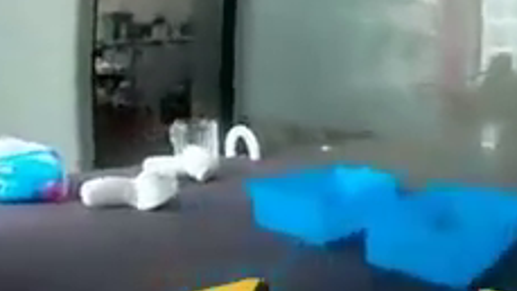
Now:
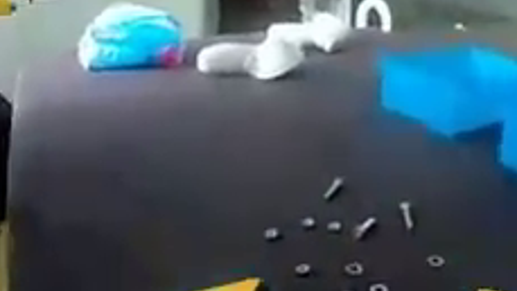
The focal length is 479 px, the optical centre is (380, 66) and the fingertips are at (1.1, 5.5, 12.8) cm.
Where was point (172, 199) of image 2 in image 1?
out of view
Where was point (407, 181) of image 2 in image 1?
[285, 287]
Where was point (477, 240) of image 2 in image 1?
out of view
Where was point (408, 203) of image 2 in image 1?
out of view
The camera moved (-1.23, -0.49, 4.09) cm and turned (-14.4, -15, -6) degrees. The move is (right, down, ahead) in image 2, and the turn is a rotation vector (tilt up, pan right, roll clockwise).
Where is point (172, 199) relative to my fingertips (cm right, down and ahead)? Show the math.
In image 1: out of view, so can't triangulate
Estimated depth ≈ 31.1 cm
Right of the camera ≈ -14.9 cm
Down from the camera ≈ 9.6 cm
Offset = (right, down, depth) − fingertips = (-14.9, 9.6, 31.1) − (1.1, 5.5, 12.8) = (-16.0, 4.1, 18.3) cm
If I closed now, would that point be between the fingertips? no
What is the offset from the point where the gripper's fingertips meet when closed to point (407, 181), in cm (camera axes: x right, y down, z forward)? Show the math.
In image 1: (285, 287)
Lens distortion: too large to triangulate
Estimated depth ≈ 37.5 cm
Right of the camera ≈ 2.2 cm
Down from the camera ≈ 9.3 cm
Offset = (right, down, depth) − fingertips = (2.2, 9.3, 37.5) − (1.1, 5.5, 12.8) = (1.1, 3.8, 24.7) cm
If I closed now, would that point be between the fingertips? no
